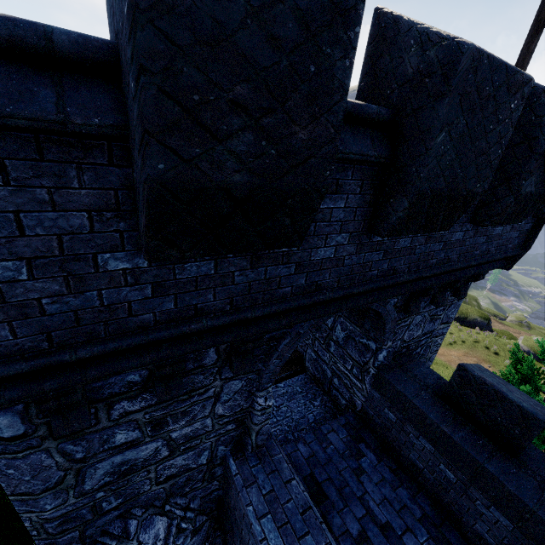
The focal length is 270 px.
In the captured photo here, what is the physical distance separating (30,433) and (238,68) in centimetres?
391

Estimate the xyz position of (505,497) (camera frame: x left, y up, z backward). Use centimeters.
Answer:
(-372, -359, -435)

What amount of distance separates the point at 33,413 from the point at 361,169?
13.9 feet

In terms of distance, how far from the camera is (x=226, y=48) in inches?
55.4

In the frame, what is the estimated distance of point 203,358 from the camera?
3635 millimetres

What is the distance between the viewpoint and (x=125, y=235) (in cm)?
204

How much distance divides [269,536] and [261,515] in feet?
0.88

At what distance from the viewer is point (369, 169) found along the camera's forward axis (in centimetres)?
297

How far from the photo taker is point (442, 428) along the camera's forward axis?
201 inches

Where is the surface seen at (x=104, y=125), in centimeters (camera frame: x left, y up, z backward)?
(101, 88, -163)

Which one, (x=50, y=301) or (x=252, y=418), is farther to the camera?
(x=252, y=418)

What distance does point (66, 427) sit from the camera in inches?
112

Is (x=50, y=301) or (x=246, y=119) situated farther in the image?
(x=50, y=301)

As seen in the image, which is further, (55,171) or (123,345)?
(123,345)

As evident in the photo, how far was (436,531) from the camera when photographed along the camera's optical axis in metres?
5.07

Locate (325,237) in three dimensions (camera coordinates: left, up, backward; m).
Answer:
(-0.60, 0.40, -3.09)

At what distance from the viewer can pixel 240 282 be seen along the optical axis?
2.77 meters

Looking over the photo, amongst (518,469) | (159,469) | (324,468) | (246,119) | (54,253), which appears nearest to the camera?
(246,119)

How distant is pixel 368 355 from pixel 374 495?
8.85 ft

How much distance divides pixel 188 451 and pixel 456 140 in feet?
17.9

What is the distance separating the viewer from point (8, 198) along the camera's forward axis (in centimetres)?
163

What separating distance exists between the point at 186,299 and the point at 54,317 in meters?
0.97

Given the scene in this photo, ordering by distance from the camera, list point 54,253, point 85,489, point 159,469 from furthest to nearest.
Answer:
point 159,469 > point 85,489 > point 54,253
